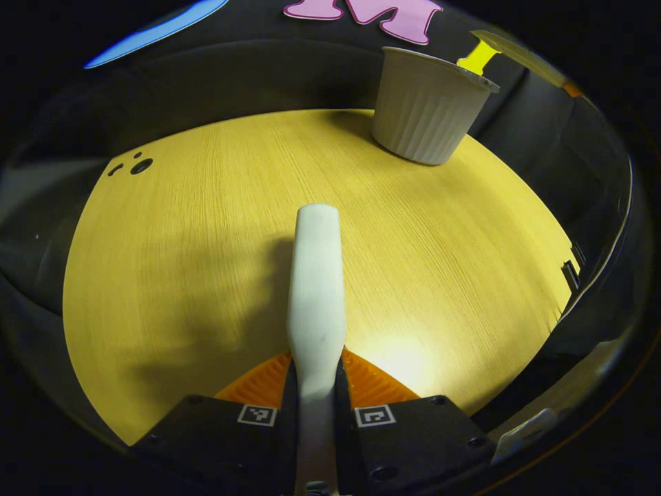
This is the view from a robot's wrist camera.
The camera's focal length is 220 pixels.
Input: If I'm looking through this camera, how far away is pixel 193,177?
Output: Roughly 0.263 metres.
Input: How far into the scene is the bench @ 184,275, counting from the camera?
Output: The bench @ 184,275 sits about 0.186 metres away.
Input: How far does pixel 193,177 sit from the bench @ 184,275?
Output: It comes to 0.177 metres.
